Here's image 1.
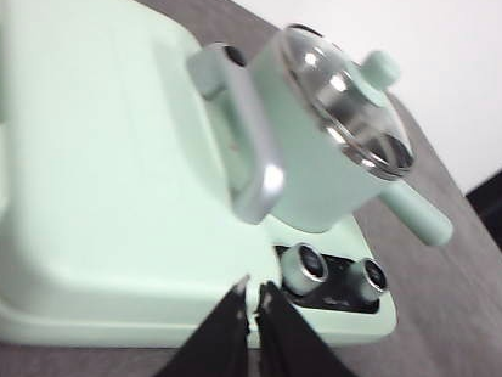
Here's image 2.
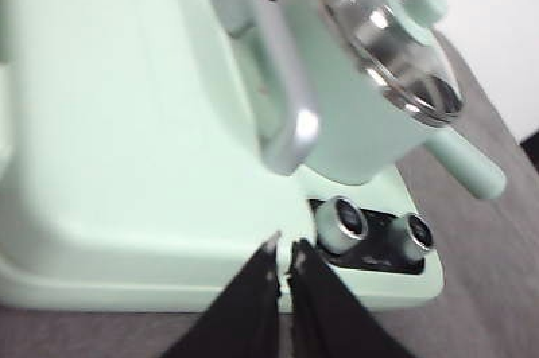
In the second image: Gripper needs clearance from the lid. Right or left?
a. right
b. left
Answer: b.
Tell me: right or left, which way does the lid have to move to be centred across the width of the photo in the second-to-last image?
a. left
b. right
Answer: a.
